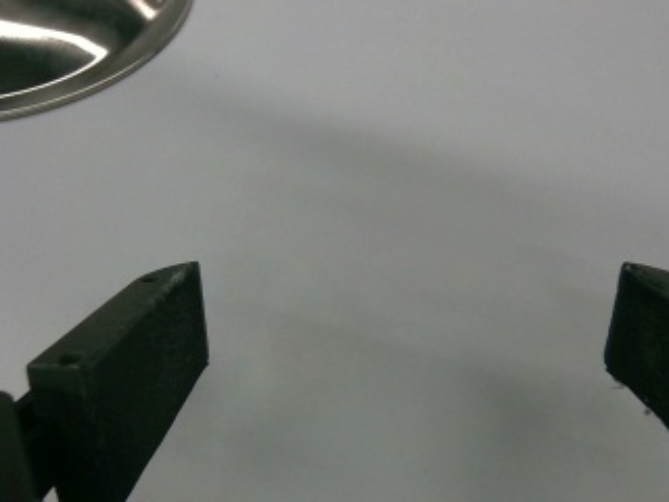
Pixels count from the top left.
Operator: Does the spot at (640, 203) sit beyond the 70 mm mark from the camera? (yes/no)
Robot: Yes
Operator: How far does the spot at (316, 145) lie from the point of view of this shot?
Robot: 152 mm
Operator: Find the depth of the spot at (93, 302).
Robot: 123 mm
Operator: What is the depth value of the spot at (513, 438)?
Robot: 109 mm
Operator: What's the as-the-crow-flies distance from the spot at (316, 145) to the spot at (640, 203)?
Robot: 111 mm
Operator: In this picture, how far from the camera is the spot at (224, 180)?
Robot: 144 mm
